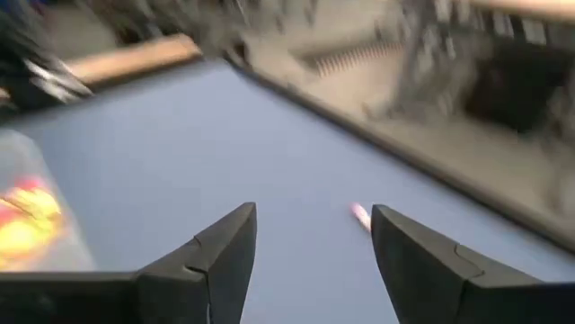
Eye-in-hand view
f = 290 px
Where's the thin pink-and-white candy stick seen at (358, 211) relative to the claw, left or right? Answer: From what I can see, right.
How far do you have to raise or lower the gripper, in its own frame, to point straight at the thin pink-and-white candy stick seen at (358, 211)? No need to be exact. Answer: Move the gripper 0.13 m down.
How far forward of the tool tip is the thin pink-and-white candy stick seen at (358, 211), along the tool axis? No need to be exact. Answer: I'd say 0.23 m.
